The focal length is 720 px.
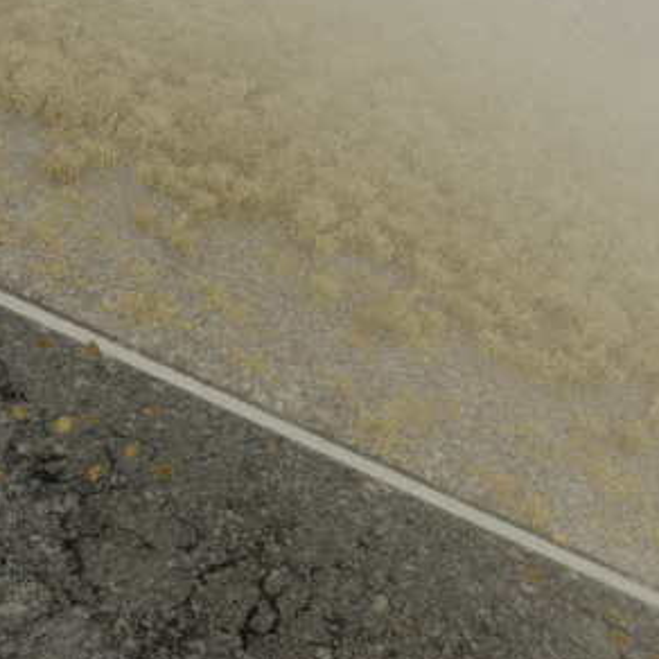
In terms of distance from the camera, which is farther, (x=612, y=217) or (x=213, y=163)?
(x=612, y=217)

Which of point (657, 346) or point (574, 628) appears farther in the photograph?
point (657, 346)

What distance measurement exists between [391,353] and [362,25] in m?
11.5

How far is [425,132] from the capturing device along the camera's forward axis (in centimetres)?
1278

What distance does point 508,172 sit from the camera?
39.7 feet

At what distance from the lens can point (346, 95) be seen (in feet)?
41.2

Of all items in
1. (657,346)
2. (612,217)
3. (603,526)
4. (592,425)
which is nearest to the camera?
(603,526)

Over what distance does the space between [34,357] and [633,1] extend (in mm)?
21949

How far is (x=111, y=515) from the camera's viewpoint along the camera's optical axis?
5.29 metres

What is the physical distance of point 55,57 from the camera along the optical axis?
9.31 metres

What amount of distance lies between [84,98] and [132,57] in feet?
7.07

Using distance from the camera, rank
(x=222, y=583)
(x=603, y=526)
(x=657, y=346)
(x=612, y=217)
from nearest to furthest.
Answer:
1. (x=222, y=583)
2. (x=603, y=526)
3. (x=657, y=346)
4. (x=612, y=217)

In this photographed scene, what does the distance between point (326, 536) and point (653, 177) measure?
12844 mm

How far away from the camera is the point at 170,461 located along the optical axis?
582 centimetres

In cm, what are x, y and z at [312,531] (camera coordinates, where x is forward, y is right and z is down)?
(588, -15, 149)

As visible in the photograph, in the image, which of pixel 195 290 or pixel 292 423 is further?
pixel 195 290

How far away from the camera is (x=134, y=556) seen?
203 inches

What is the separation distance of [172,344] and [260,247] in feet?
7.24

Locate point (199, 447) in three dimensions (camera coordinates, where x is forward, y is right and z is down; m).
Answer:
(6.03, -1.06, 0.91)

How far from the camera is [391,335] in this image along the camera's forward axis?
8.37 meters

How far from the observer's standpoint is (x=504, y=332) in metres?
9.28

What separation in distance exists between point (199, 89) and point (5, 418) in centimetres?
719

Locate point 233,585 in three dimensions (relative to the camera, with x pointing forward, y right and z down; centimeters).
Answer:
(529, -67, 170)
